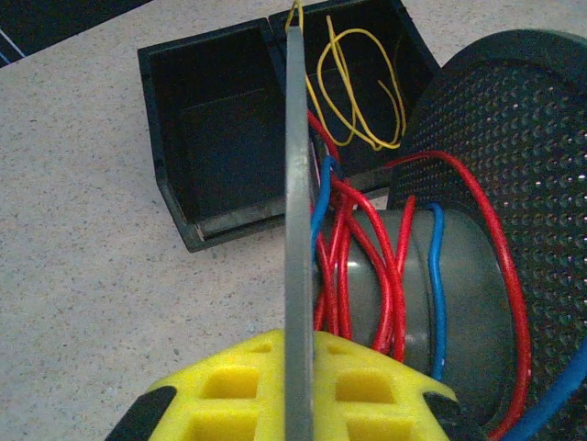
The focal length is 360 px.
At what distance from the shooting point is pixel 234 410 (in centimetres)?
5.9

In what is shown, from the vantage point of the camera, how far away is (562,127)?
8.3 centimetres

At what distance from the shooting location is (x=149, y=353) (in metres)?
0.294

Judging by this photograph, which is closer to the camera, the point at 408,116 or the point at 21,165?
the point at 408,116

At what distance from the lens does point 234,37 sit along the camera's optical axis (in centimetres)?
32.0

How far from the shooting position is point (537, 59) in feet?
0.284

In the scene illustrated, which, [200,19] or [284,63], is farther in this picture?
[200,19]

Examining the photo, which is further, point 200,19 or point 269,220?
point 200,19

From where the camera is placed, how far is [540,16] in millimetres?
409

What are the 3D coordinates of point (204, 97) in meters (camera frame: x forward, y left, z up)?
(0.374, 0.094, 0.128)

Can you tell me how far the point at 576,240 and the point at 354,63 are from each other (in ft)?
1.153

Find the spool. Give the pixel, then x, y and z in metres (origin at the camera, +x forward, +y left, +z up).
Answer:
(472, 303), at (0.102, -0.052, -0.024)

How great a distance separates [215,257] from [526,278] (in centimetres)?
26.4

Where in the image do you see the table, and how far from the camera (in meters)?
(83, 276), 0.321 meters

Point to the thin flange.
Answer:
(295, 184)

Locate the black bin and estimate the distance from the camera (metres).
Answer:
[220,138], 0.365 metres

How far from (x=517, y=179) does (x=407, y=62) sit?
26.3 centimetres

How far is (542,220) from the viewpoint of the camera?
89mm

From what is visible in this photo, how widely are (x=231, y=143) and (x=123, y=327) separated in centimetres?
19.7

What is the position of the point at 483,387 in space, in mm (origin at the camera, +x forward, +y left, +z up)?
(100, -54, -47)

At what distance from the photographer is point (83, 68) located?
16.38 inches
